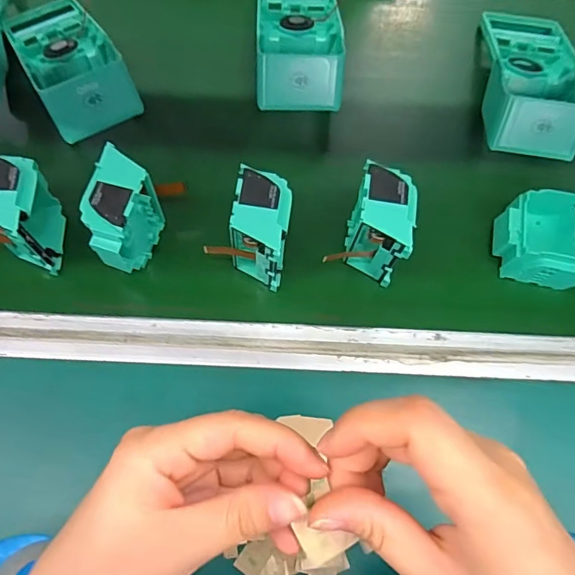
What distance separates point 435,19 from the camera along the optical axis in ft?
1.74

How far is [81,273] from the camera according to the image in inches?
15.65

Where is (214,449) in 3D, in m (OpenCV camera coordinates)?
(-0.029, 0.064, 0.178)

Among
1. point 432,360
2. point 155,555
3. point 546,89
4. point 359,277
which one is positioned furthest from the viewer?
point 546,89

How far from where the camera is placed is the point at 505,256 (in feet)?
1.33

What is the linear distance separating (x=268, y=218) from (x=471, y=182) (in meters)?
0.23

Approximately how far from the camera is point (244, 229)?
33.7cm

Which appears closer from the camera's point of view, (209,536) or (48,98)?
(209,536)

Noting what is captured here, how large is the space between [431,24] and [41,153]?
16.86 inches

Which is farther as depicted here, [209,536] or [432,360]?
[432,360]

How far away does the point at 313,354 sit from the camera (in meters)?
0.38

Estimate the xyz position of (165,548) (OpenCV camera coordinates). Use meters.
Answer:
(-0.046, 0.099, 0.168)

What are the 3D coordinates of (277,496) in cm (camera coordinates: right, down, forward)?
(-0.4, 8.1, 17.4)

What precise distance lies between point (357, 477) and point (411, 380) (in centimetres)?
20.7

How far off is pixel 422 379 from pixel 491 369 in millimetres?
56

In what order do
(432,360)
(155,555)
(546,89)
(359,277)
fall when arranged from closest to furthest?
(155,555) < (432,360) < (359,277) < (546,89)

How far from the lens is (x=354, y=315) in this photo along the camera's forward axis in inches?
16.64

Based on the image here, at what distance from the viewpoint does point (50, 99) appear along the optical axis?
39.8cm

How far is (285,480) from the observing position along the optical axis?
0.19 metres

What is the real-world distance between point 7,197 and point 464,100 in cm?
43.6

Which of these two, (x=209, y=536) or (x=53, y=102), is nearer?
(x=209, y=536)

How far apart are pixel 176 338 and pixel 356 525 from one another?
0.24 metres

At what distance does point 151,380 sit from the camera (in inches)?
14.03
